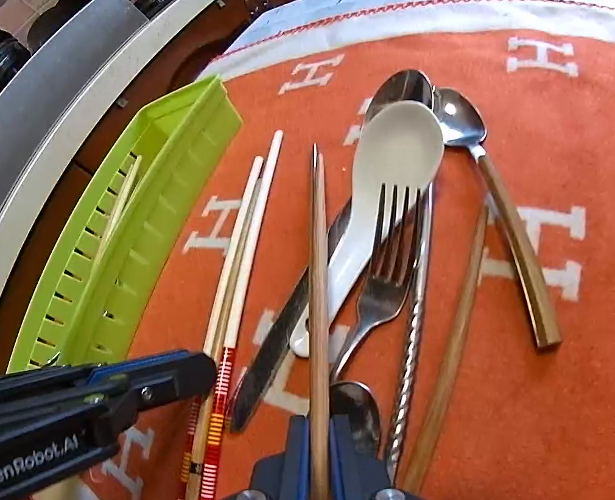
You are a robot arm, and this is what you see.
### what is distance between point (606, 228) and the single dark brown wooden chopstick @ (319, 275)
4.8 inches

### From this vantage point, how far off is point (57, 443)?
3.0 inches

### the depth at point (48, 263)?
10.2 inches

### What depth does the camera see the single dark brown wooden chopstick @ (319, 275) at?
5.8 inches

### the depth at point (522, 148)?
6.1 inches

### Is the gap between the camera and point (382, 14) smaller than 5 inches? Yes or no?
no

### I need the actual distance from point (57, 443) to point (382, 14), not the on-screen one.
15.0 inches

